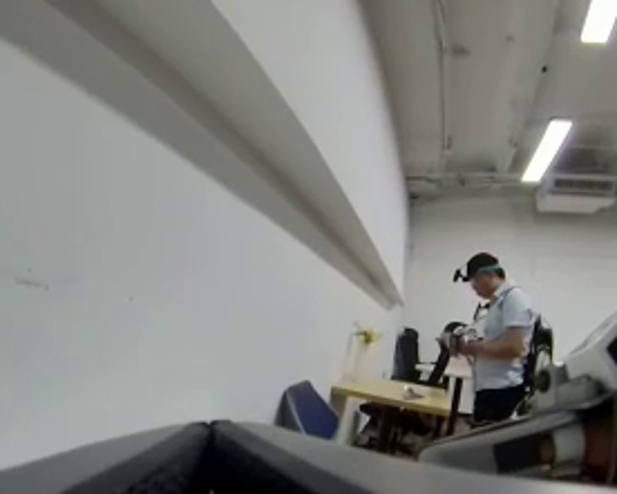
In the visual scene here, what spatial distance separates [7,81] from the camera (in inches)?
10.83

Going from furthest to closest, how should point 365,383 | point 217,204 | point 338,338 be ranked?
point 365,383 → point 338,338 → point 217,204

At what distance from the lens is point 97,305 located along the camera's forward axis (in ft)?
1.372

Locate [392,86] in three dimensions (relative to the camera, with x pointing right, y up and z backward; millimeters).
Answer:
(772, 1371, -2891)

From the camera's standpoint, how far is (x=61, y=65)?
345 mm

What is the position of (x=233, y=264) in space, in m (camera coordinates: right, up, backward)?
(-0.174, -0.042, -0.787)

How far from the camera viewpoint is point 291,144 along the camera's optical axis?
0.835 meters

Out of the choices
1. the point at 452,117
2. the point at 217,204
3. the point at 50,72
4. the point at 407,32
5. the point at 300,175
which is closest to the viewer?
the point at 50,72

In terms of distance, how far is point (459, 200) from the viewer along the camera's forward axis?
4.984 m

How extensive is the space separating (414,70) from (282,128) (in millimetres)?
2441

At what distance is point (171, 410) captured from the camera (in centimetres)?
57.4

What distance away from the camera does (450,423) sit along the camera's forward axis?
2.910 metres

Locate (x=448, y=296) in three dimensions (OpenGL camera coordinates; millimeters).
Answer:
(1871, -629, -4591)

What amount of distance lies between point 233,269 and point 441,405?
140.8cm

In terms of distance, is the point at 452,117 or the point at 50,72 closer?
the point at 50,72

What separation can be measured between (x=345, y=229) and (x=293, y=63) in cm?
89.7

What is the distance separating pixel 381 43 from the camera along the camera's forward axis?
243.1 centimetres

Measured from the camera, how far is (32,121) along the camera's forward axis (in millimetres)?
312

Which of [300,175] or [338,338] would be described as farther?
[338,338]

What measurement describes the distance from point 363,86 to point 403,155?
2.598 meters

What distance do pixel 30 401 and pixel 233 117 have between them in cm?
67.5

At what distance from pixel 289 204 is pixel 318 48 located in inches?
18.93

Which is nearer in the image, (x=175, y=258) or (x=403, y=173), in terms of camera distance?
(x=175, y=258)
